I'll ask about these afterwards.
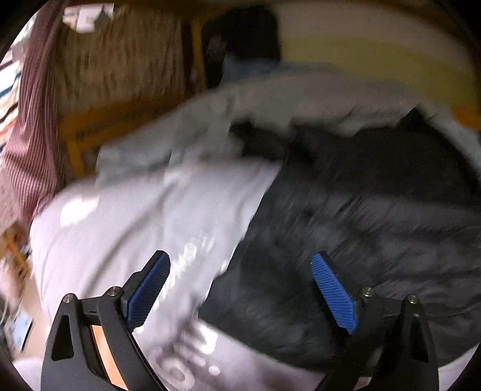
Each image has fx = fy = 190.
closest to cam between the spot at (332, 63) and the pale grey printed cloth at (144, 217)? the pale grey printed cloth at (144, 217)
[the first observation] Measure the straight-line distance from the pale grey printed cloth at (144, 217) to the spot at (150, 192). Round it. 0.09 meters
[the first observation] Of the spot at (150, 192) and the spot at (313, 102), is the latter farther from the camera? yes
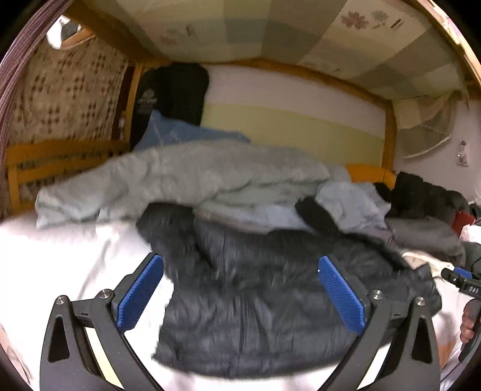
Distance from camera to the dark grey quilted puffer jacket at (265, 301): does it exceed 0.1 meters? yes
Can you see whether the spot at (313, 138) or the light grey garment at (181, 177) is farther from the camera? the spot at (313, 138)
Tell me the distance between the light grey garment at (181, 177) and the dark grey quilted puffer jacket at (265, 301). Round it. 0.60 meters
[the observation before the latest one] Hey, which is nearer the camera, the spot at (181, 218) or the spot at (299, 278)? the spot at (299, 278)
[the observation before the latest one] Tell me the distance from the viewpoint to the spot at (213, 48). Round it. 0.86 meters
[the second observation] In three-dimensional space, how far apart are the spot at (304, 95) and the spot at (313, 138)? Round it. 0.31 meters
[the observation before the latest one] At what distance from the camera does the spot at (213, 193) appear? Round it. 0.30 meters
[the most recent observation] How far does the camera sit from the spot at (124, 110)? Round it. 1.01 meters
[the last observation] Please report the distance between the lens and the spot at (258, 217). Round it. 0.68 meters
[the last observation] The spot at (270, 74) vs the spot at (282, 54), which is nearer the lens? the spot at (282, 54)
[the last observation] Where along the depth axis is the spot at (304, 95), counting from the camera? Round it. 1.08 meters
